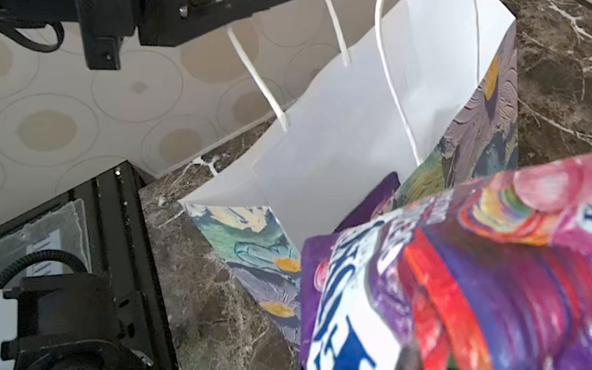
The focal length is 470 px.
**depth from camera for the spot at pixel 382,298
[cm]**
Its depth is about 9.5 cm.

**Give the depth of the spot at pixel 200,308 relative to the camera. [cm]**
Somewhere near 58.2 cm.

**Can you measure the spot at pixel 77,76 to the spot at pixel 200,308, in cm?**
Estimated: 31.1 cm.

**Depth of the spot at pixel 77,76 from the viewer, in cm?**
It's about 66.6 cm away.

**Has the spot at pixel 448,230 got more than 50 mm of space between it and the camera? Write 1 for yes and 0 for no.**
1

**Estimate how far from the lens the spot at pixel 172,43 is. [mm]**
Its depth is about 280 mm.

